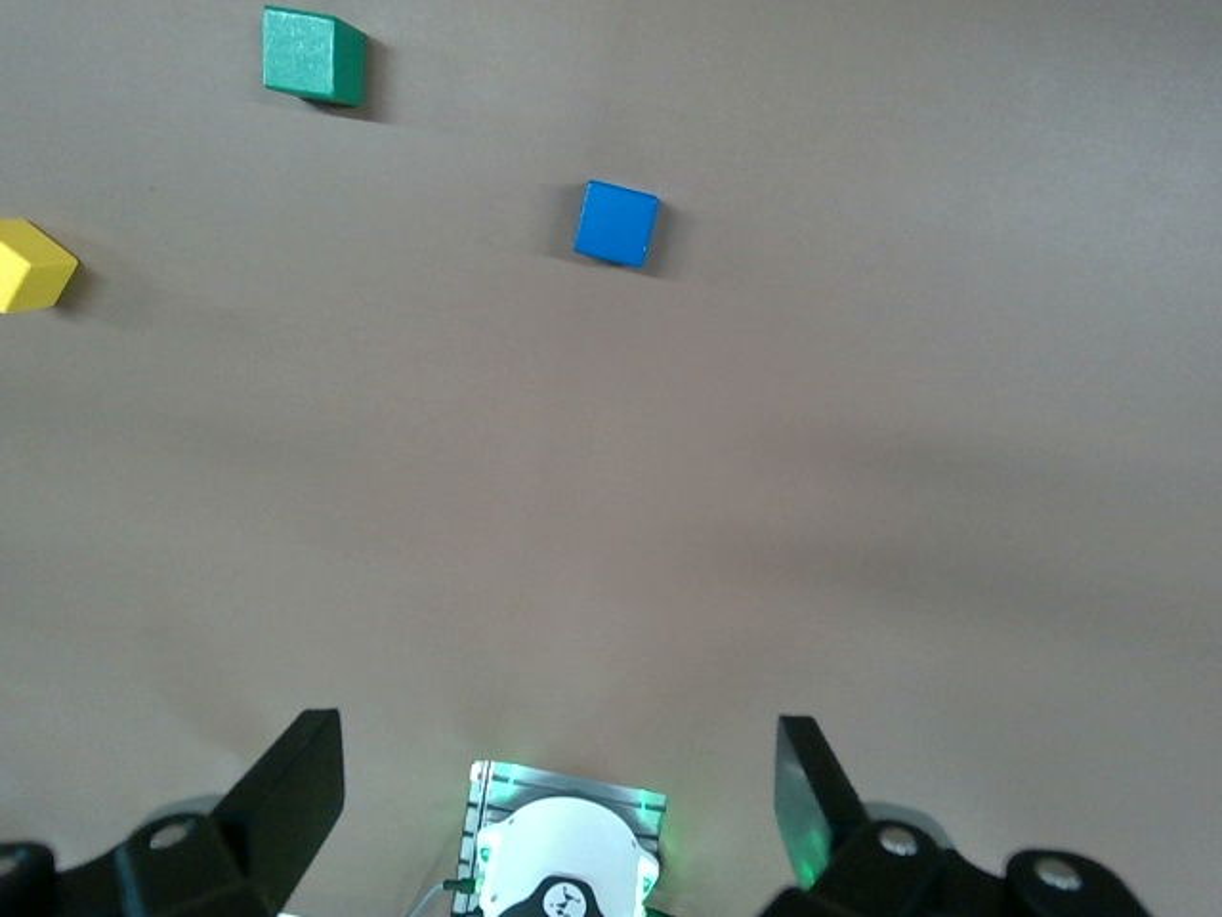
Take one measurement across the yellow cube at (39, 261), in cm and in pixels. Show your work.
Real size ≈ 6.0 cm
Edge pixels: (39, 230), (39, 308)
Size in the image = 308 − 230 = 78 px
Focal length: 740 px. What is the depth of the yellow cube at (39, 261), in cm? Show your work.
Distance from the camera = focal length × real size / size in the image = 740 × 6.0 / 78 = 56.9 cm
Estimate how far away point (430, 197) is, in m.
0.561
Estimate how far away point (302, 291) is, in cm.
59.0
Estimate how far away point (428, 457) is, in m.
0.631
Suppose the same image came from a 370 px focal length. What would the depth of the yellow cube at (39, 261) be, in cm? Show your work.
Distance from the camera = focal length × real size / size in the image = 370 × 6.0 / 78 = 28.5 cm
